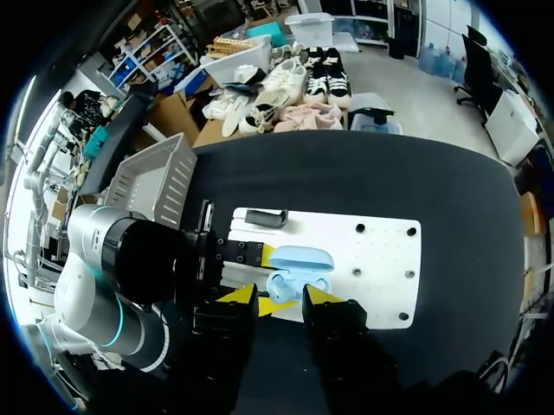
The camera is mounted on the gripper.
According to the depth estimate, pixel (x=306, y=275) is 13 centimeters from the camera.
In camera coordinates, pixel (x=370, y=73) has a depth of 135 centimeters.
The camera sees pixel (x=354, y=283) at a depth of 22 centimeters.
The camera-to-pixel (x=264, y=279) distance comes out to 25 centimeters.
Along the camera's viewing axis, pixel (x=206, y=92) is 141 centimeters out.
